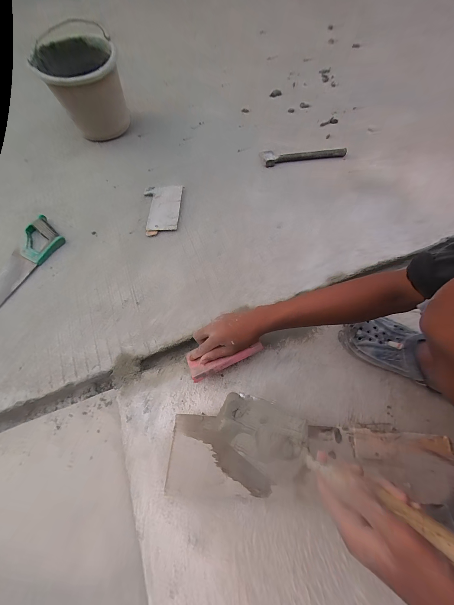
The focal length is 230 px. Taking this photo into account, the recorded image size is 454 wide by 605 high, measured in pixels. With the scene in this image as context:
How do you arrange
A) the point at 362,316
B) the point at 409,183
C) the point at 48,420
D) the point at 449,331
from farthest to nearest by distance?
the point at 409,183, the point at 48,420, the point at 362,316, the point at 449,331

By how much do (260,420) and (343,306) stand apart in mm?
234

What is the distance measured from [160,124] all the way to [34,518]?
108.9 cm

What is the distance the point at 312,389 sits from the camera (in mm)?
464

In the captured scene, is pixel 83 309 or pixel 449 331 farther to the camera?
pixel 83 309

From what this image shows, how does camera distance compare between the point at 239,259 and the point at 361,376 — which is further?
the point at 239,259

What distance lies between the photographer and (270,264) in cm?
60.1

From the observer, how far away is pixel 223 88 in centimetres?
90.0

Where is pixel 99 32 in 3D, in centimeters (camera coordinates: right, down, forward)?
(-36.9, -78.1, 65.2)

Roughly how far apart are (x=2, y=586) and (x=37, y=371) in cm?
33.8

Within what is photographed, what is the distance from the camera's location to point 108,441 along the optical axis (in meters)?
0.452

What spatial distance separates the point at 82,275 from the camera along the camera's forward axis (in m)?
0.595

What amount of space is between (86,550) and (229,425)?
0.326 m

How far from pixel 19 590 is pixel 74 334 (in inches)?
16.60

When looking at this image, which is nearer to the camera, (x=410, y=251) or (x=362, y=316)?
(x=362, y=316)

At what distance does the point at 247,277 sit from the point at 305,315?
21.5 centimetres

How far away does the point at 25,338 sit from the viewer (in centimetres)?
52.6

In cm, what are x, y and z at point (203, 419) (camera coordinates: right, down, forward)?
(-4.4, 21.7, 41.8)

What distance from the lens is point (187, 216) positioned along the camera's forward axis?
25.94 inches

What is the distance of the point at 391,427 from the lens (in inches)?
16.62

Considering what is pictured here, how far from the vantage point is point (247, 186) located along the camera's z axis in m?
0.682

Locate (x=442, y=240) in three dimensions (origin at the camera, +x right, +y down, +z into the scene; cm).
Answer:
(60.2, -17.5, 63.1)

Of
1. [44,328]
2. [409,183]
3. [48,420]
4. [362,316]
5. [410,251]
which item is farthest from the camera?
[409,183]
